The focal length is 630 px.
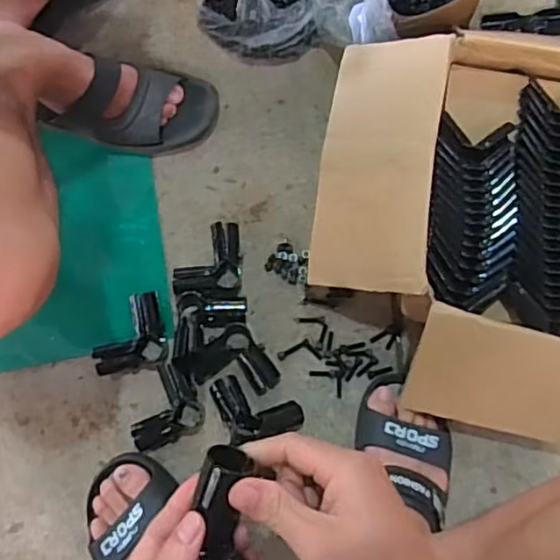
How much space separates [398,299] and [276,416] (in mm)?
199

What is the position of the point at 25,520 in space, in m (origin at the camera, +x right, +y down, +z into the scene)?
(-0.282, 0.263, 0.737)

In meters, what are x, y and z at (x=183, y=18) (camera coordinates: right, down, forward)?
(-0.134, -0.359, 0.832)

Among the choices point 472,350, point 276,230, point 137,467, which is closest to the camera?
point 472,350

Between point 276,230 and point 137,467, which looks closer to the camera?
point 137,467

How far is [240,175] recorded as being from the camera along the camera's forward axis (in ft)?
2.621

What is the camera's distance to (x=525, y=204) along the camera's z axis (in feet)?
2.197

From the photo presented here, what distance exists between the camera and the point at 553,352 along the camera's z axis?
627 mm

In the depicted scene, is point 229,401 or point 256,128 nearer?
point 229,401

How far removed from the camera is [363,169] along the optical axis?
2.252 feet

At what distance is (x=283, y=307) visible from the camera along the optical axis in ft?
2.532

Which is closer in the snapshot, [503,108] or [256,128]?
[503,108]

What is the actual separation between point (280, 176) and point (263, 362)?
0.233 meters

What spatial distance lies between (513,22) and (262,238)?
1.496ft

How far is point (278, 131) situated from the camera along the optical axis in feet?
2.642

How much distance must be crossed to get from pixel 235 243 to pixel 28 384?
29.2cm

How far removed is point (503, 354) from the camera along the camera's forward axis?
64.4cm

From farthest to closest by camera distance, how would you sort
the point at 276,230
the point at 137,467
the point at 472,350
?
the point at 276,230, the point at 137,467, the point at 472,350

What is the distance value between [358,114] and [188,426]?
0.406 meters

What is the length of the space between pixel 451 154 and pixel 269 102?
25.9 cm

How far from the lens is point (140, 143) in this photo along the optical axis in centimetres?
77.2

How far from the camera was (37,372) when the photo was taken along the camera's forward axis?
2.494 ft

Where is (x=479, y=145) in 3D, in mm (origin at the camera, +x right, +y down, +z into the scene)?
(225, -152, 693)
